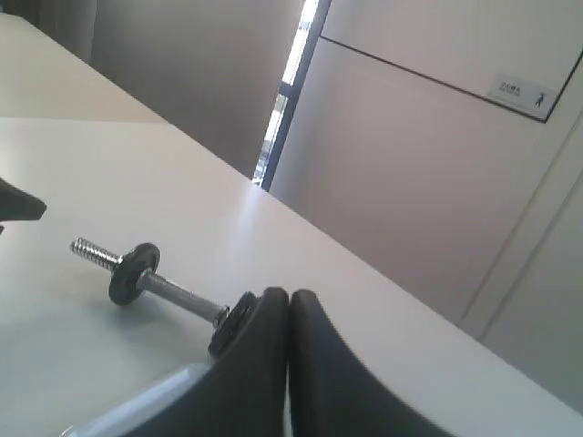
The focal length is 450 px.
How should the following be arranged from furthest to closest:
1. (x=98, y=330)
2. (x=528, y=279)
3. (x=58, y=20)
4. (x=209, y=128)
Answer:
(x=58, y=20) > (x=209, y=128) > (x=528, y=279) > (x=98, y=330)

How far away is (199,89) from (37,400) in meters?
1.813

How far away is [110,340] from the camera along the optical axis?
56.1cm

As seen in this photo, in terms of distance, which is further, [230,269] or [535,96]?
[535,96]

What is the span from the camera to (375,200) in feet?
5.622

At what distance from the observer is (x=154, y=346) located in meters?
0.567

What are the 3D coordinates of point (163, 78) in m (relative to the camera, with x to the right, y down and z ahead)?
(-0.653, -0.617, 2.318)

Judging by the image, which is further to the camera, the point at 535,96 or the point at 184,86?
the point at 184,86

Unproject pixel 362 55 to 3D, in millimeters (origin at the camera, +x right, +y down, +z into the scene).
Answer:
(268, -535, 1688)

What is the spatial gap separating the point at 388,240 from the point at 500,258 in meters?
0.398

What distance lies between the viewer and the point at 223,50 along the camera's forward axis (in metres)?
1.974

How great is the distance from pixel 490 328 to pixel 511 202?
1.410 ft

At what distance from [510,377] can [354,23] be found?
1371 mm

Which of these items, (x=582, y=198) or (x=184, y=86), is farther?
(x=184, y=86)

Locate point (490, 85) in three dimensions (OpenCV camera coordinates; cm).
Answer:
(61.9, -35.2, 140.1)

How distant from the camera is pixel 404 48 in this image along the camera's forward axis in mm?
1569

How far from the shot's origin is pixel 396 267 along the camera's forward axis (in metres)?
1.700

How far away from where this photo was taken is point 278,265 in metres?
0.804

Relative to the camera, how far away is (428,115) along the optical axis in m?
1.531

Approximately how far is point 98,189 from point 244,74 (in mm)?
1155

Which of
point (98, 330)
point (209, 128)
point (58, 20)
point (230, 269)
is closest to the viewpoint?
point (98, 330)

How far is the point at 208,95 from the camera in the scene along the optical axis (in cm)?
208.2

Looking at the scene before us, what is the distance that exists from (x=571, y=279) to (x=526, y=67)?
63.3 centimetres
